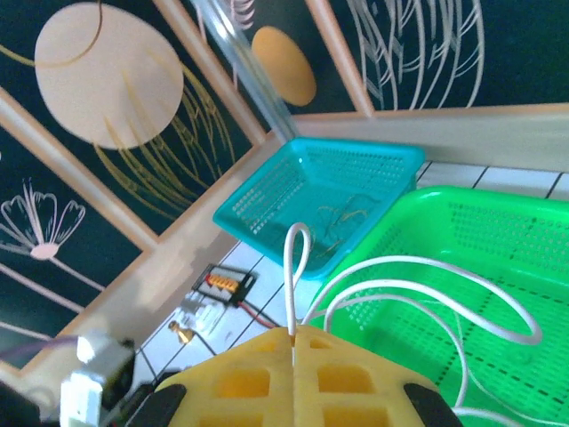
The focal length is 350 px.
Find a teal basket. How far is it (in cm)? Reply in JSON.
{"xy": [334, 186], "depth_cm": 73.3}
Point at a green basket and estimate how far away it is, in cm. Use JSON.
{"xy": [507, 237], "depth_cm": 40.4}
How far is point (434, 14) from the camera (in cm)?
44.6
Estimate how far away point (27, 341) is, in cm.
65.4
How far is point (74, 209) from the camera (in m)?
0.66
